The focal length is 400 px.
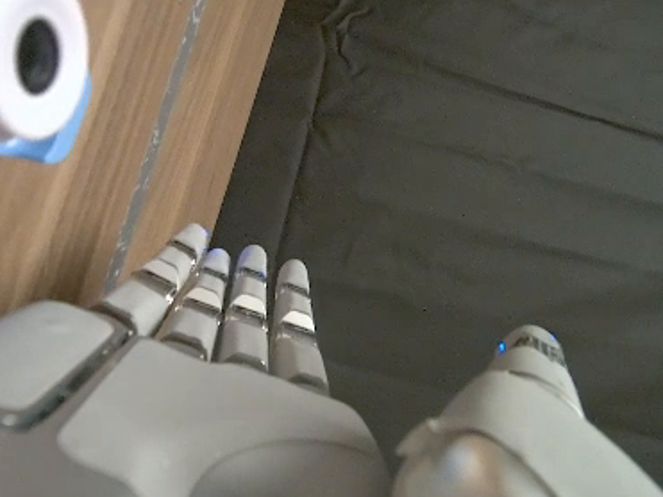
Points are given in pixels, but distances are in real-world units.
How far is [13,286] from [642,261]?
699mm

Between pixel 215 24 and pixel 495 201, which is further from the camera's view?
pixel 495 201

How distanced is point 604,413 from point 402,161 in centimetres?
41.3

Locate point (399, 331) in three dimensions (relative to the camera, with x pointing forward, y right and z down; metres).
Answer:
(0.533, 0.086, 0.102)

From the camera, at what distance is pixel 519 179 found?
1.862 feet

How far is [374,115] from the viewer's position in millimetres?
540

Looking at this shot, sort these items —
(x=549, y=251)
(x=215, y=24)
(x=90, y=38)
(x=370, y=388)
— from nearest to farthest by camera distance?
1. (x=90, y=38)
2. (x=215, y=24)
3. (x=370, y=388)
4. (x=549, y=251)

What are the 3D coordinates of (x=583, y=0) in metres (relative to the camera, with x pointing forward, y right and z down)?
(0.593, 0.328, -0.302)

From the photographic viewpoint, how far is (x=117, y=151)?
0.19 m

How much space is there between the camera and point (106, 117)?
175mm

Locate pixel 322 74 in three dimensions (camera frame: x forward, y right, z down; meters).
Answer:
(0.532, -0.015, -0.209)

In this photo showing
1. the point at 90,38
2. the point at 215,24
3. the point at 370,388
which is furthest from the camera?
the point at 370,388

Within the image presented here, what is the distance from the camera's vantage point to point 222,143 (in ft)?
1.35

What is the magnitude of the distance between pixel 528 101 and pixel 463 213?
0.534ft

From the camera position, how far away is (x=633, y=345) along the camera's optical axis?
0.58m

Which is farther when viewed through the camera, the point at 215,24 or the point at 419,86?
the point at 419,86

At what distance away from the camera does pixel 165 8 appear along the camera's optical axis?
20.5 cm

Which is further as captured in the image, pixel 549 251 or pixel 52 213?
pixel 549 251

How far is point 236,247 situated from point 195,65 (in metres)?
0.26

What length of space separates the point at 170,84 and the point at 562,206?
525 mm

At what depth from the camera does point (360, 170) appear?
1.750 feet

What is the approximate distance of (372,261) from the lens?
1.742 feet

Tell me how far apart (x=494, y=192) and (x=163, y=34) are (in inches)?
18.27
